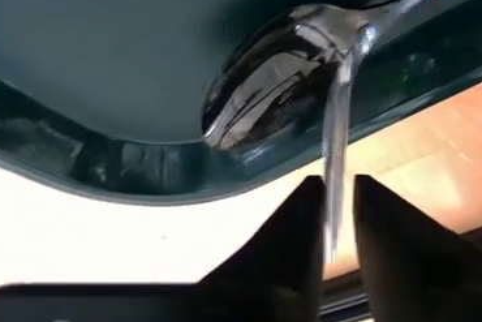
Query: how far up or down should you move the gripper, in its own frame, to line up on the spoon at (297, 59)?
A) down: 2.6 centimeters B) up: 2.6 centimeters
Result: B) up: 2.6 centimeters
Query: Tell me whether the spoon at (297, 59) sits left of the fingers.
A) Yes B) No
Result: A) Yes
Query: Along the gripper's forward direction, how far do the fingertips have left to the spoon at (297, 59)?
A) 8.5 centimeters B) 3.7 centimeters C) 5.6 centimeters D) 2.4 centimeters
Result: C) 5.6 centimeters
